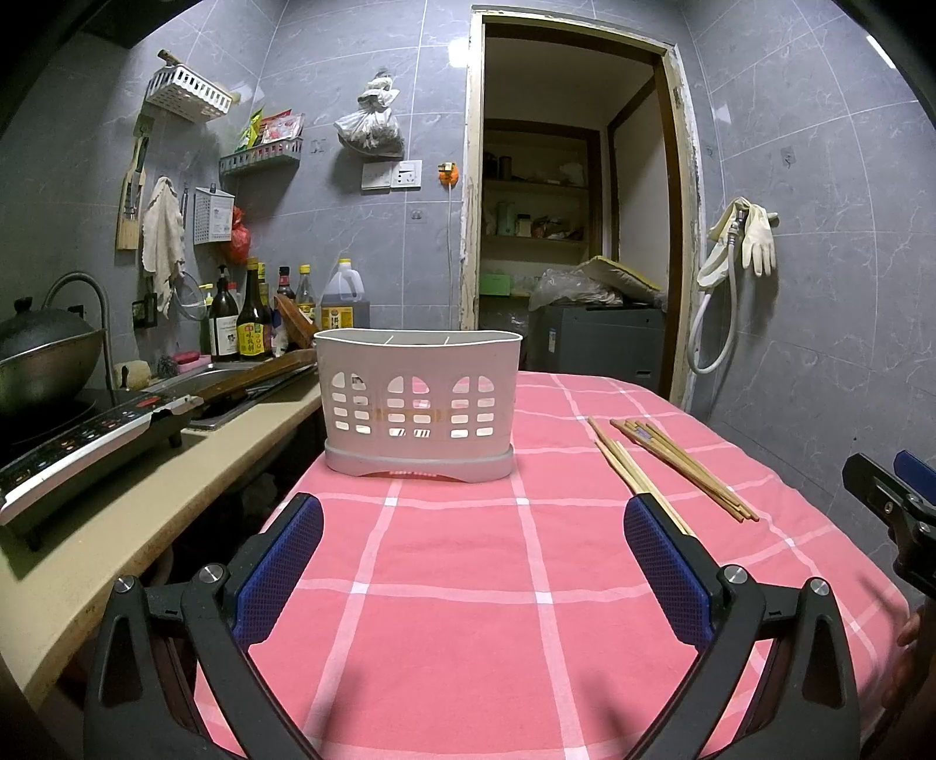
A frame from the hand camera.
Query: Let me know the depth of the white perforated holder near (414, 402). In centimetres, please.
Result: 29.9 cm.
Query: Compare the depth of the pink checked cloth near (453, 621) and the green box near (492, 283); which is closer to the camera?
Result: The pink checked cloth.
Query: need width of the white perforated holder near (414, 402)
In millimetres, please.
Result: 176 mm.
